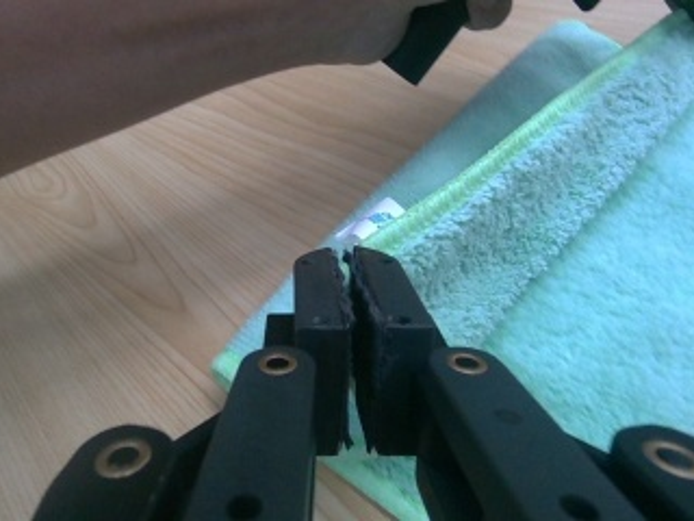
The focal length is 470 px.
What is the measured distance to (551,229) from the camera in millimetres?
169

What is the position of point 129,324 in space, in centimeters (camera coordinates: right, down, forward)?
(-8.4, 2.5, 17.5)

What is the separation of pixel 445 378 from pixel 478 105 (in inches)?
7.95

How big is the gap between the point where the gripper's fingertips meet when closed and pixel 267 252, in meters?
0.088

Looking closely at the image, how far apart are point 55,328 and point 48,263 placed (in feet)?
0.134

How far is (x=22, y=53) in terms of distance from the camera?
117 millimetres

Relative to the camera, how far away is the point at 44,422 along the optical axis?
150mm

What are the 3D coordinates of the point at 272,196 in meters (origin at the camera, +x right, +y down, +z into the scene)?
(-0.035, -0.030, 0.219)

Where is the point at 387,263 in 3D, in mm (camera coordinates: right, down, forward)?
(8, 1, 98)

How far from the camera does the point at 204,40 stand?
5.61 inches

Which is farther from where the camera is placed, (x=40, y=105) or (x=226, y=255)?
(x=226, y=255)

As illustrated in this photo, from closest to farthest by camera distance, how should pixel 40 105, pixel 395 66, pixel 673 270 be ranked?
pixel 40 105, pixel 673 270, pixel 395 66

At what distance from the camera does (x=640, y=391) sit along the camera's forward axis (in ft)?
0.419

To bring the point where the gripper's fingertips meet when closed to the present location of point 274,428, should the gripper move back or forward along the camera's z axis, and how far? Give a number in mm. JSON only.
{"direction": "back", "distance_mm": 54}

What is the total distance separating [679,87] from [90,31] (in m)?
0.218

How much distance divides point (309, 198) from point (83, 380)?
4.65 inches

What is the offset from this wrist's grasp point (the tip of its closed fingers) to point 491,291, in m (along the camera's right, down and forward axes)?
(0.046, 0.003, 0.037)

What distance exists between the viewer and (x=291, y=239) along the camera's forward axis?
7.82 inches

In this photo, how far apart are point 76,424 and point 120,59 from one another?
0.117 m

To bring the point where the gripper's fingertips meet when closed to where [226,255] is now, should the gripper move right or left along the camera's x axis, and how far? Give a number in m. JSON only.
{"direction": "left", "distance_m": 0.049}

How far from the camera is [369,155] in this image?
23.3 cm

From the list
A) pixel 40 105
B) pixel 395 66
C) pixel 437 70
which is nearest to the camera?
pixel 40 105

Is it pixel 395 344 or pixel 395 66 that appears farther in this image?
pixel 395 66

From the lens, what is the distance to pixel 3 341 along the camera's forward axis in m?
0.174

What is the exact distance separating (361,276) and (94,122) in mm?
104

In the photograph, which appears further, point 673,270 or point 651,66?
point 651,66

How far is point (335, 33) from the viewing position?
0.538 ft
